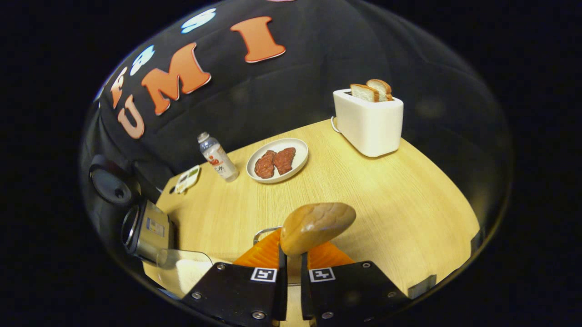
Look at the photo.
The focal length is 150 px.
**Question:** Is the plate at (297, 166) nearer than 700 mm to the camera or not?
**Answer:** yep

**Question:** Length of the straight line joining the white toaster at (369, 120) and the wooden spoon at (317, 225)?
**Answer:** 273 mm

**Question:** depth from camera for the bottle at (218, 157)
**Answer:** 406 mm

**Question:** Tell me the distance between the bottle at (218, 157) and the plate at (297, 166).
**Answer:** 245 mm

